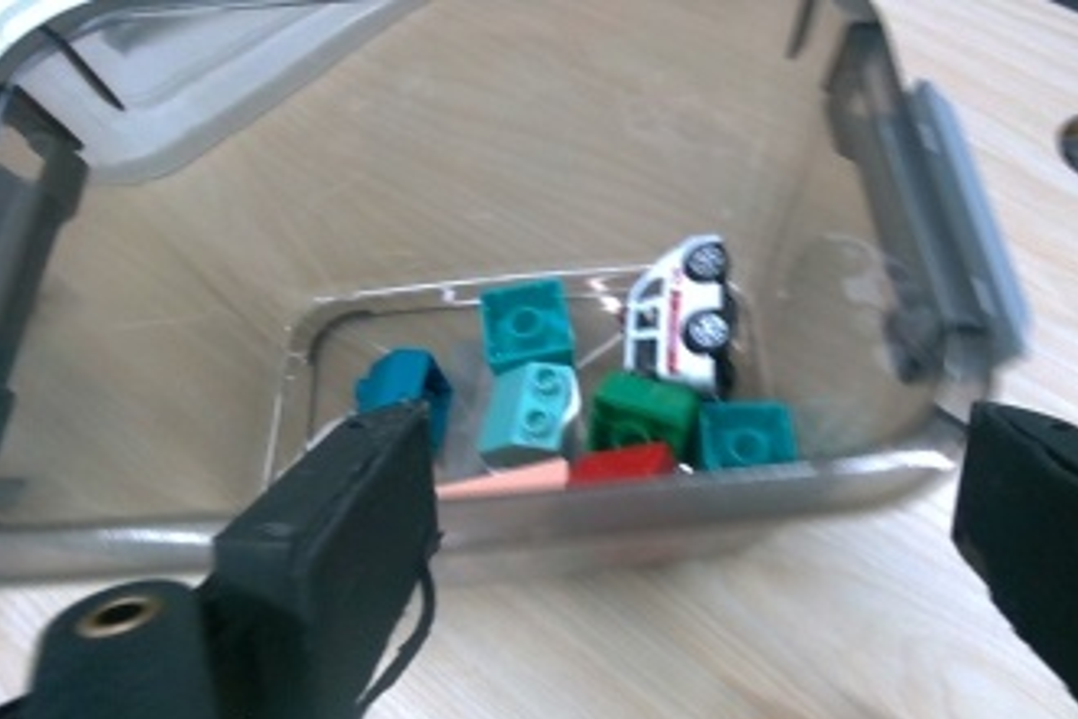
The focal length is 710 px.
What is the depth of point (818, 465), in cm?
13.5
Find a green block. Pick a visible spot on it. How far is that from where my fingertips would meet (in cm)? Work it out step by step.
Where the fingertips would meet: at (688, 433), depth ~ 11.2 cm
Green block: at (645, 406), depth ~ 23.8 cm
Forward = object depth - fingertip depth = 23.8 - 11.2 = 12.6 cm
Right of the fingertips ~ -0.4 cm
Down from the fingertips ~ -0.1 cm
Total distance = sqrt(forward**2 + right**2 + down**2) = sqrt(12.6**2 + (-0.4)**2 + (-0.1)**2) = 12.6 cm
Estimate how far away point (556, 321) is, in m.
0.271
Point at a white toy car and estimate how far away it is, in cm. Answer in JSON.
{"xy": [684, 308], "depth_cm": 25.0}
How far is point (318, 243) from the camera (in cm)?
32.0
